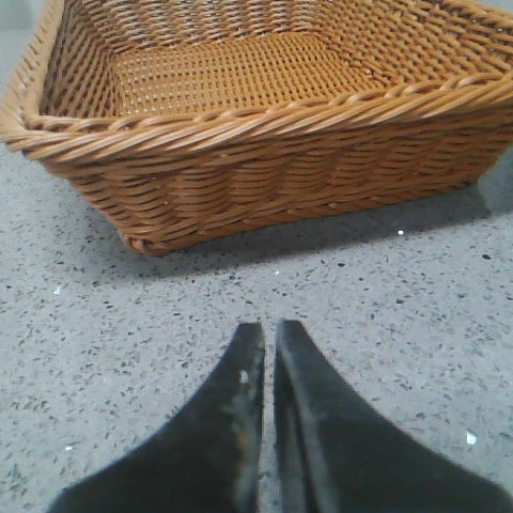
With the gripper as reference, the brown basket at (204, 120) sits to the left.
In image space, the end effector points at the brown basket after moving up.
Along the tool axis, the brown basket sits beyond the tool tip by 3.1 inches.
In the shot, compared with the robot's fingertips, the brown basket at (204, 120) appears higher.
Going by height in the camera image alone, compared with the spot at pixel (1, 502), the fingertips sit higher.
